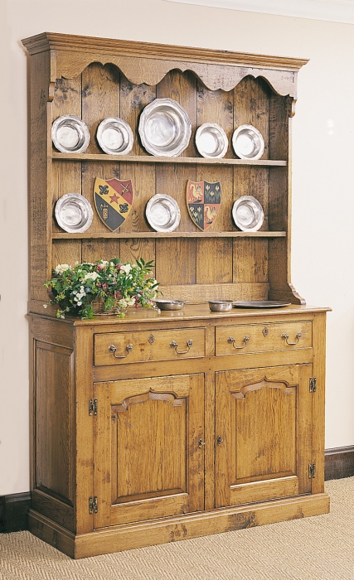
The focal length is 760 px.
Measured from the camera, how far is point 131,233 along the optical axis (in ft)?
12.1

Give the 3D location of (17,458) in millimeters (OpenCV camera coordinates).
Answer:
(-786, 833, 3740)

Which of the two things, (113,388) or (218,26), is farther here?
(218,26)

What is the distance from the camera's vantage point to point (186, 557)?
338 cm

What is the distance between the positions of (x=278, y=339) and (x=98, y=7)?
188 cm

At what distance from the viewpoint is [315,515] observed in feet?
12.8

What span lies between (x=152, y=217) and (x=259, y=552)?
5.63 ft

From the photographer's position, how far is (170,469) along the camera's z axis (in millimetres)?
3549

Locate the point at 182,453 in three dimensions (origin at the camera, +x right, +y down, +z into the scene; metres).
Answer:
(0.03, 0.77, 3.58)

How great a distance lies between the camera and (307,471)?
12.7 feet

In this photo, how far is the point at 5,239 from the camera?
366 cm

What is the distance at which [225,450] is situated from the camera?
3.66 metres

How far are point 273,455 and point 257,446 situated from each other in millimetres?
112

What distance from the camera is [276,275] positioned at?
13.8 feet

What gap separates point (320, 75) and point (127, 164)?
1.31 meters

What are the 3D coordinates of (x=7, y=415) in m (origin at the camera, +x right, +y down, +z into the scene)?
(-0.83, 0.61, 3.71)

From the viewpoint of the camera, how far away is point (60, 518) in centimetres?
349

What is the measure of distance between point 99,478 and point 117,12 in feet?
7.52

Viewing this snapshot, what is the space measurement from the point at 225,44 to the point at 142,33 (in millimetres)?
487
